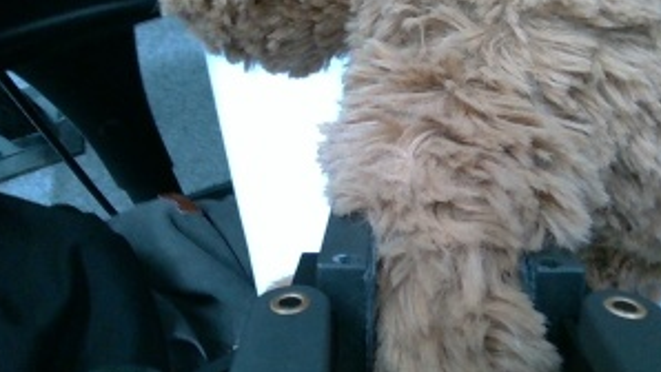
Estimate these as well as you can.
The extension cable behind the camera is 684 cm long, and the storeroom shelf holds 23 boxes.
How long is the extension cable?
The extension cable is 684 cm long.
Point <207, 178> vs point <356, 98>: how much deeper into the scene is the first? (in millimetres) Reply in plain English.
Looks like 1033mm.
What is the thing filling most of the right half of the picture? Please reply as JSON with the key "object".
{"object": "light brown furry plush toy"}
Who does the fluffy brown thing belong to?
Can't tell from the photo.
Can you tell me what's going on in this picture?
A light brown, furry plush toy is held between the dark jaws of a gripper, with a bright white surface and dark fabric behind it.
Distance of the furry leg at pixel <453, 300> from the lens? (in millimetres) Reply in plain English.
Around 75mm.
